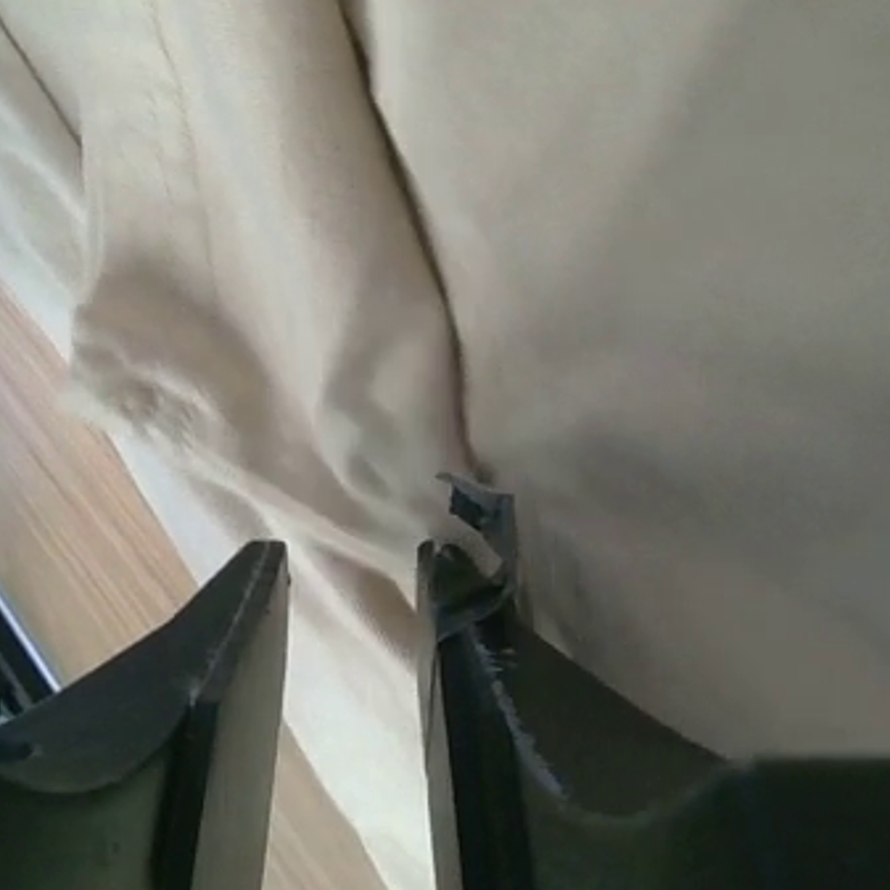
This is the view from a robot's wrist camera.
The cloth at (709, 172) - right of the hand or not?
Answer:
Yes
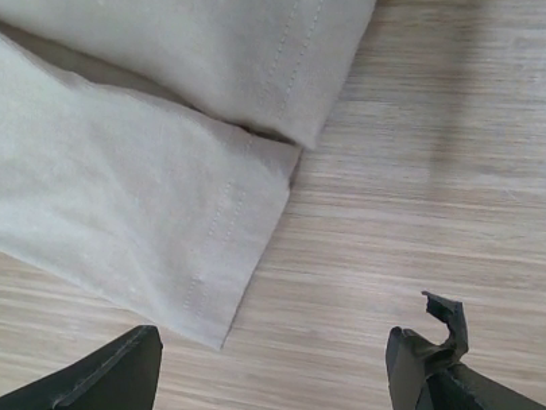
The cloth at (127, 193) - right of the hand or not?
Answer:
No
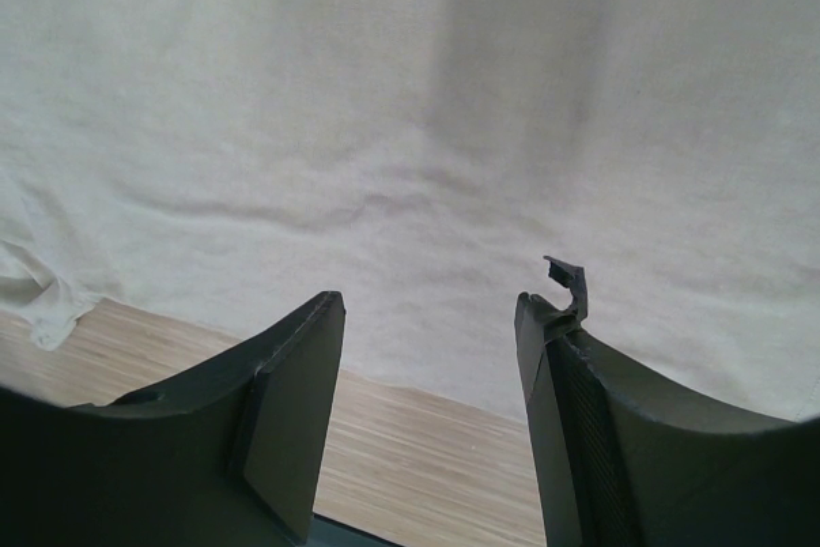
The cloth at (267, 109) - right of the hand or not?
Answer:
No
